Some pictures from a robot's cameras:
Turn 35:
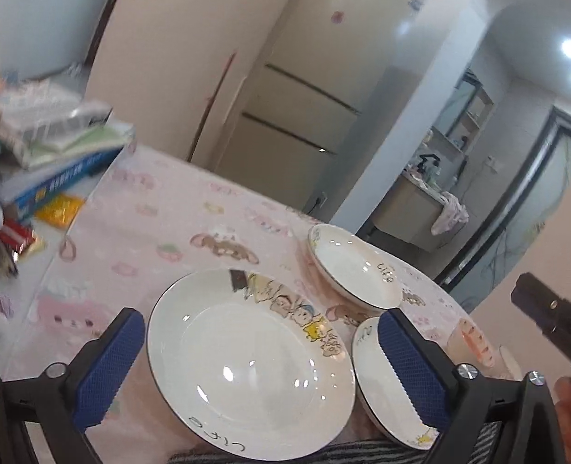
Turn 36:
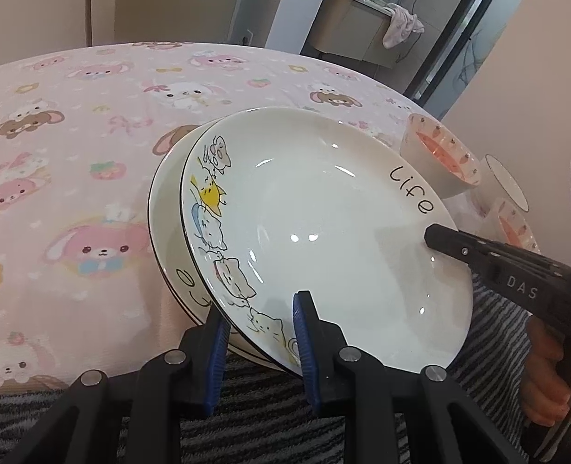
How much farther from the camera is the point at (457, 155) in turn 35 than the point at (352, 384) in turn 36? 2.06 m
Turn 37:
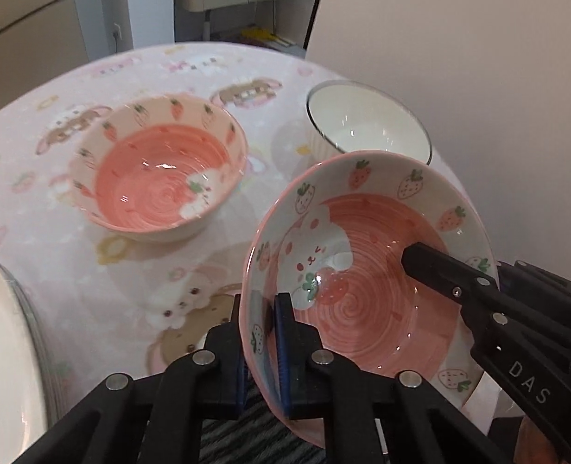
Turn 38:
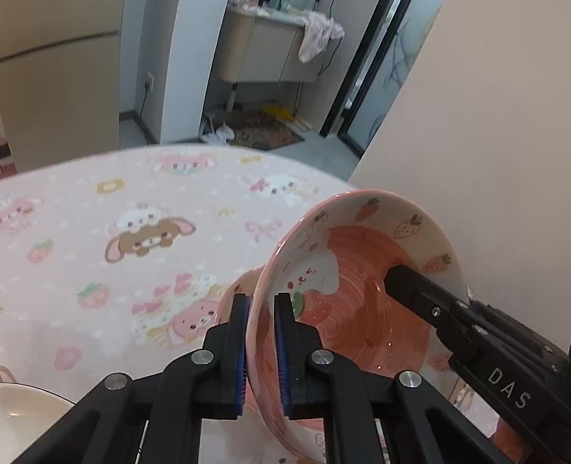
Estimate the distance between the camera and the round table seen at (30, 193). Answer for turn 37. 0.19 m
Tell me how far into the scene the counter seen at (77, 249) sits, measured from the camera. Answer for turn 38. 0.22 m
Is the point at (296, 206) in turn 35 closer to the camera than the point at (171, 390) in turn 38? No
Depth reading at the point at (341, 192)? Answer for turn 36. 0.20 m
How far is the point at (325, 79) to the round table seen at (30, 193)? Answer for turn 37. 0.38 m
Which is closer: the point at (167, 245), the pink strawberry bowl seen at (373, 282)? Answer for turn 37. The pink strawberry bowl seen at (373, 282)
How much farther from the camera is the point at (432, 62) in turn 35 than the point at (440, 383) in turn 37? 1.09 m
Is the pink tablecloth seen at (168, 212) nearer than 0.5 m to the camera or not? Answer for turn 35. Yes
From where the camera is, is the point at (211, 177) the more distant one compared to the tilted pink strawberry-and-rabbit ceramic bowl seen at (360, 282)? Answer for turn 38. Yes
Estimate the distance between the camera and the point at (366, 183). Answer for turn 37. 0.13 m
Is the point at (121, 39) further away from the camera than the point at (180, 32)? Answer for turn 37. No
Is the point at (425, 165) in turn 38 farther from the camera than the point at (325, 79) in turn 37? Yes
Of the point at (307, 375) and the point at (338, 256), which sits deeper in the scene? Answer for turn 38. The point at (338, 256)
